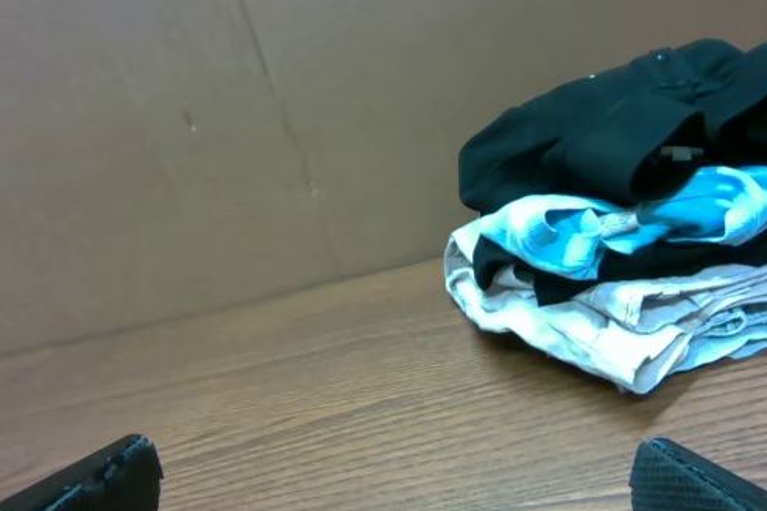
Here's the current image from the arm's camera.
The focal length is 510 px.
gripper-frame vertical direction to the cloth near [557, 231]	down
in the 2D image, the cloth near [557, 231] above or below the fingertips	above
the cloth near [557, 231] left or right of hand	right
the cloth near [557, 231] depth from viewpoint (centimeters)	33
